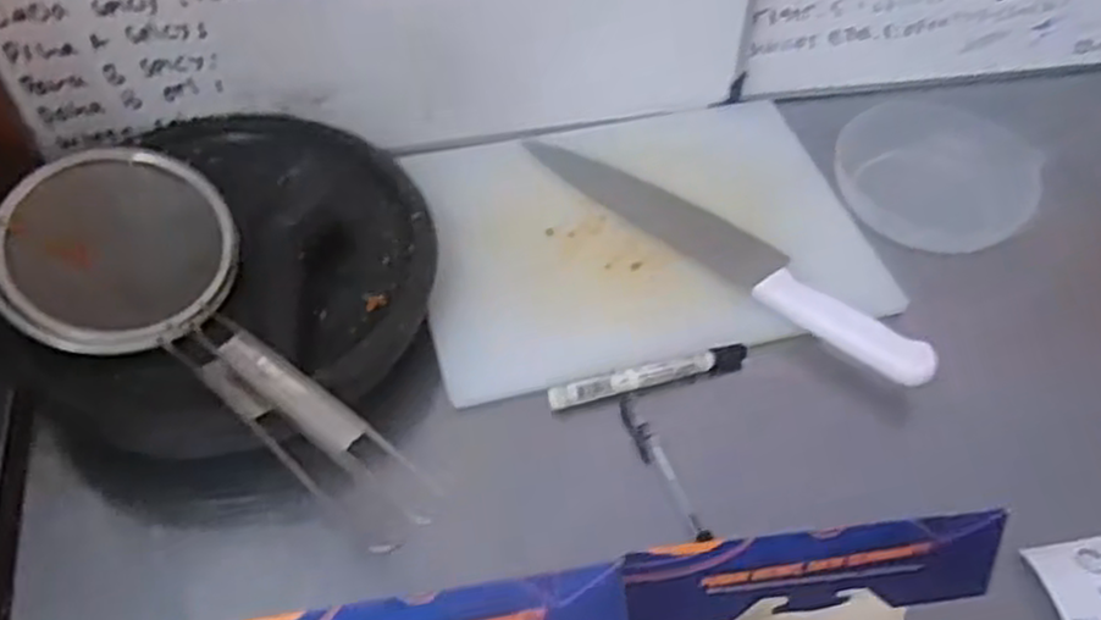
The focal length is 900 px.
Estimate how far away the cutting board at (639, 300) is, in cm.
72.6
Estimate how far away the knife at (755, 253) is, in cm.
68.3
